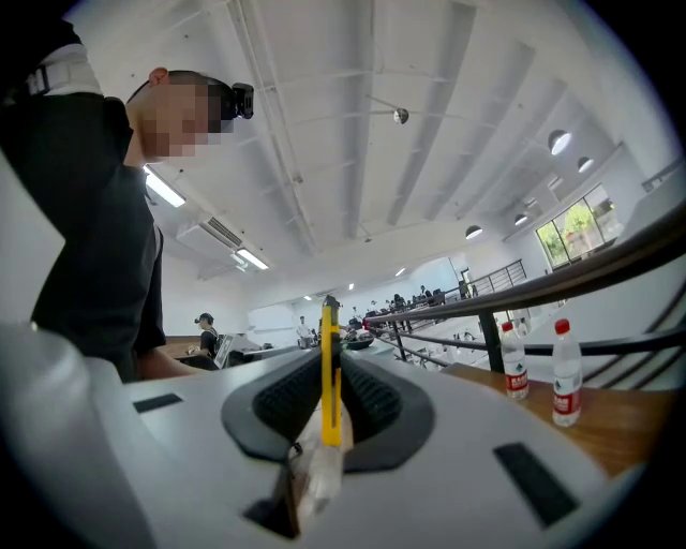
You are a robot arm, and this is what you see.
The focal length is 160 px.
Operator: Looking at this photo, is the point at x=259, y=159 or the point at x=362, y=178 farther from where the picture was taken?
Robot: point at x=362, y=178
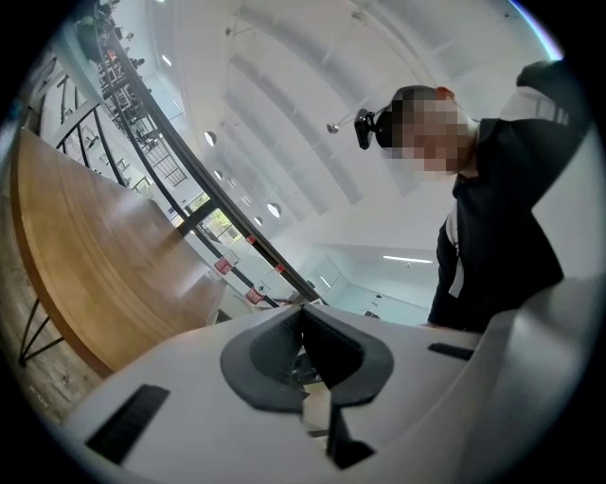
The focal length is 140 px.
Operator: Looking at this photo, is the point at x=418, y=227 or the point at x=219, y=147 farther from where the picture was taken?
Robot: point at x=219, y=147
